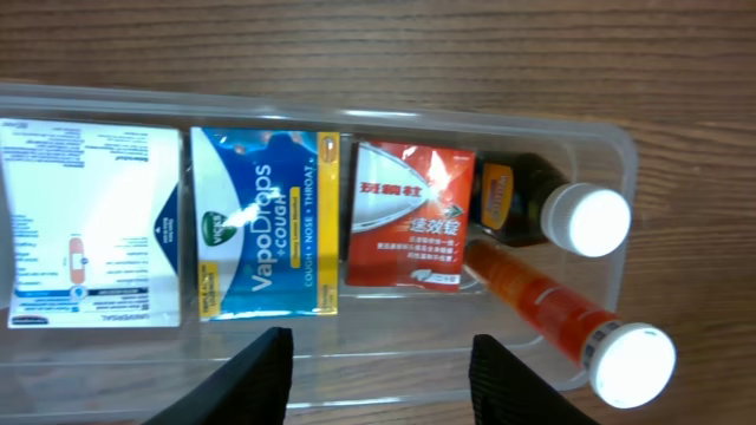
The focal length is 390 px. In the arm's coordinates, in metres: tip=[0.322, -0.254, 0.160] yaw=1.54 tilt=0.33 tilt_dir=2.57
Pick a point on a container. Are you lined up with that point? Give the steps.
Container: at (384, 353)
Going straight down, the gripper lands at: (338, 231)
Error right in the image ≈ 0.034 m
Error up in the image ≈ -0.100 m
Image right, in the arm's axes = (cos(yaw), sin(yaw)) = (cos(1.54), sin(1.54)) = (0.031, 1.000)
Image up, in the arm's axes = (-sin(yaw), cos(yaw)) = (-1.000, 0.031)
Move = error right · image right + error up · image up = 0.034 · (0.031, 1.000) + (-0.100) · (-1.000, 0.031) = (0.101, 0.031) m
Goal = tip + move = (0.322, -0.254) + (0.101, 0.031) = (0.423, -0.223) m
Distance to move = √(0.101² + 0.031²) = 0.106 m
Lined up (within 0.02 m)? 0.106 ≥ 0.02, so no
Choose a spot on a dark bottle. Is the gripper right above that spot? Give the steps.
Dark bottle: at (534, 208)
Going straight down, the gripper lands at: (338, 231)
Error right in the image ≈ 0.088 m
Error up in the image ≈ 0.022 m
Image right, in the arm's axes = (cos(yaw), sin(yaw)) = (cos(1.54), sin(1.54)) = (0.031, 1.000)
Image up, in the arm's axes = (-sin(yaw), cos(yaw)) = (-1.000, 0.031)
Move = error right · image right + error up · image up = 0.088 · (0.031, 1.000) + 0.022 · (-1.000, 0.031) = (-0.019, 0.089) m
Goal = tip + move = (0.322, -0.254) + (-0.019, 0.089) = (0.303, -0.165) m
Distance to move = √((-0.019)² + 0.089²) = 0.091 m
Lined up (within 0.02 m)? 0.091 ≥ 0.02, so no
